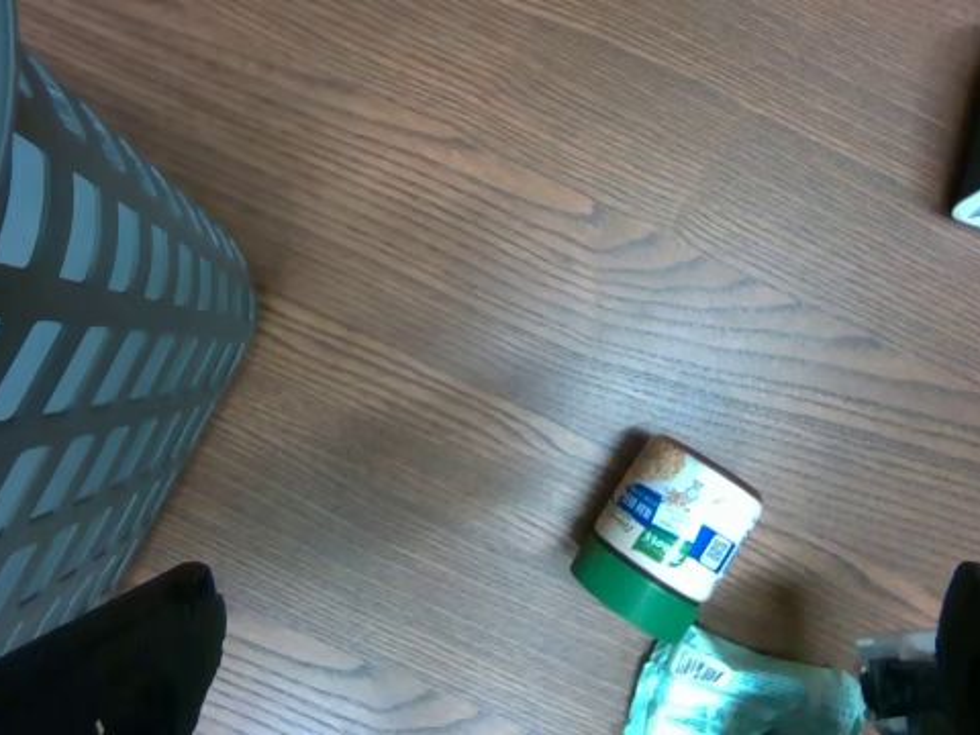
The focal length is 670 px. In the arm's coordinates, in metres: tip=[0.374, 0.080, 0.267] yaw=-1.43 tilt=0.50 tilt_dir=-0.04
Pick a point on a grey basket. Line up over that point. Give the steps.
Grey basket: at (74, 317)
Where the gripper would land: (494, 444)
Offset right in the picture ≈ -0.106 m
Offset up in the picture ≈ 0.046 m
Picture right, in the arm's axes = (cos(yaw), sin(yaw)) = (cos(-1.43), sin(-1.43)) = (0.140, -0.990)
Picture up, in the arm's axes = (-sin(yaw), cos(yaw)) = (0.990, 0.140)
Move = offset right × picture right + offset up × picture up = -0.106 × (0.140, -0.990) + 0.046 × (0.990, 0.140) = (0.031, 0.111) m
Goal = tip + move = (0.374, 0.080) + (0.031, 0.111) = (0.405, 0.191) m
Length of the move = √(0.031² + 0.111²) = 0.115 m
Lined up already (within 0.02 m)? 0.115 ≥ 0.02, so no
